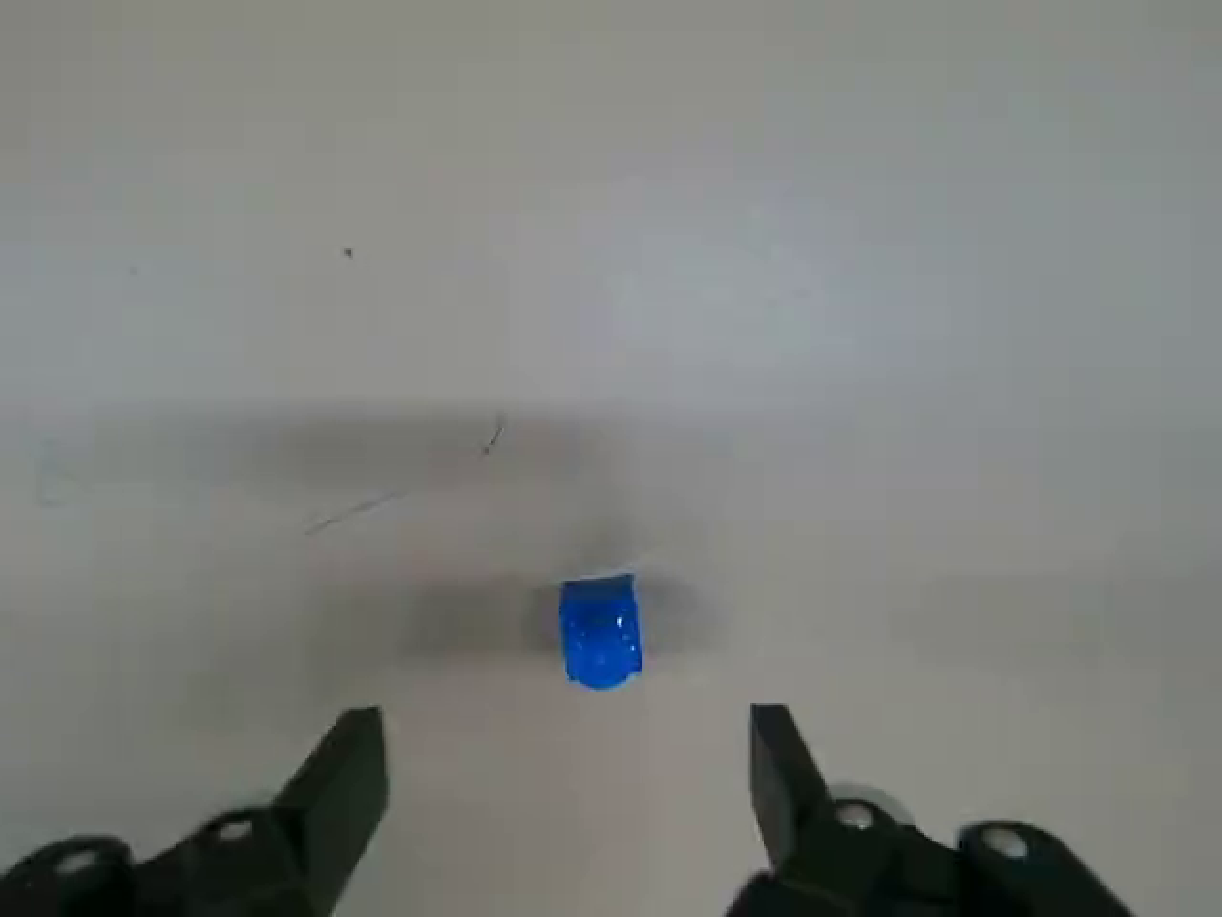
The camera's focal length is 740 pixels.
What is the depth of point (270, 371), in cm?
31.0
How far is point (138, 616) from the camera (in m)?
0.32
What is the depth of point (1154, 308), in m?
0.31
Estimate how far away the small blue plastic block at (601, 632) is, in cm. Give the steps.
Actual size ≈ 2.8 cm
Edge pixels: (563, 637), (639, 629)
Size in the image = √((639 − 563)² + (637 − 629)²) = 76 px
Depth = focal length × actual size ÷ size in the image = 740 × 2.8 ÷ 76 = 27.3 cm
